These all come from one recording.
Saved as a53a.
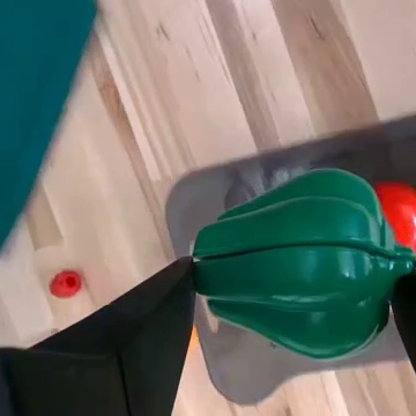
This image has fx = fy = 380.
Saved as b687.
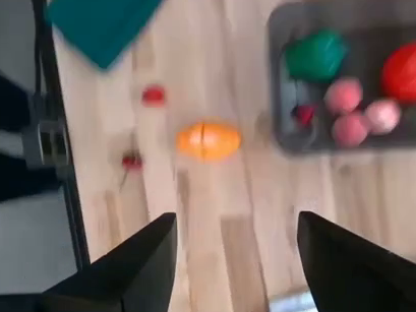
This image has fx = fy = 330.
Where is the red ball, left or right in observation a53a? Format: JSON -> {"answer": "right"}
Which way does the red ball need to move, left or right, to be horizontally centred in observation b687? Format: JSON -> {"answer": "left"}
